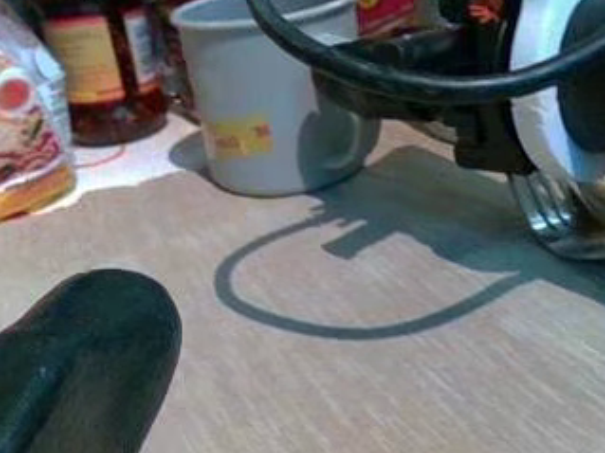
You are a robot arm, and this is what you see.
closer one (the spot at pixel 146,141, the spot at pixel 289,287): the spot at pixel 289,287
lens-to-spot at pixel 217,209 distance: 13 inches
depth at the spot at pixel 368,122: 14 inches
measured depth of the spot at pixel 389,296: 10 inches
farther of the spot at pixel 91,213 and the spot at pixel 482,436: the spot at pixel 91,213
